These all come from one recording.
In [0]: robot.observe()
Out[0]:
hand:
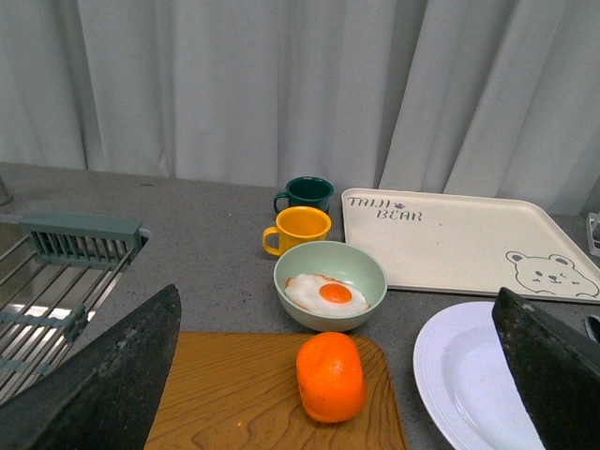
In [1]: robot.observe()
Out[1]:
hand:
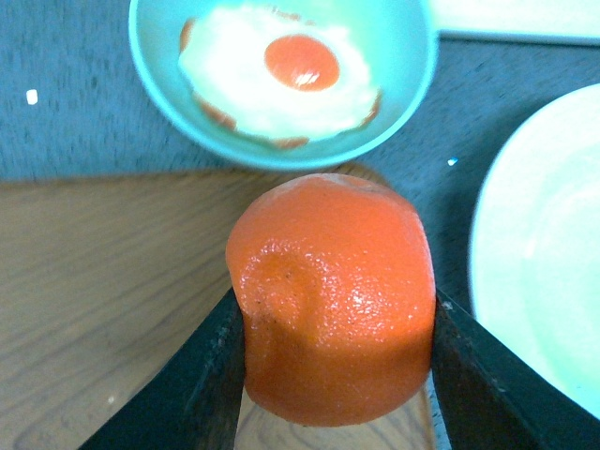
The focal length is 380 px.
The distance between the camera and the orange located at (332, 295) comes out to 8.3 centimeters.
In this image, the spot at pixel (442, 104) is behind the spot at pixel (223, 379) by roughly 14.4 centimeters.
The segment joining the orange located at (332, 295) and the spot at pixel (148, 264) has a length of 11.7 centimeters.
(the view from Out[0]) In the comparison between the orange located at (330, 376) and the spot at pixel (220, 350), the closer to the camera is the orange located at (330, 376).
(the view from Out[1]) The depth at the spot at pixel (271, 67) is 18.2 centimeters.
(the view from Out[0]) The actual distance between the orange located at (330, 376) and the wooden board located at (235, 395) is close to 10.3 centimeters.
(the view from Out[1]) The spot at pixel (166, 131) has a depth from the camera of 19.3 centimeters.
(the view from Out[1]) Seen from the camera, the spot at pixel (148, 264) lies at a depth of 17.1 centimeters.
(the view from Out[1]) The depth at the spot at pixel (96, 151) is 18.7 centimeters.
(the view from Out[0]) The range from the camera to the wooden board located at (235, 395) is 35.2 centimeters.
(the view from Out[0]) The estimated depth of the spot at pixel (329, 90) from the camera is 62.4 centimeters.
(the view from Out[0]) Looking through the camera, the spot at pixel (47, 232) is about 60.3 centimeters away.
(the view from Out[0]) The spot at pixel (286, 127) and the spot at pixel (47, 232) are 43.6 centimeters apart.
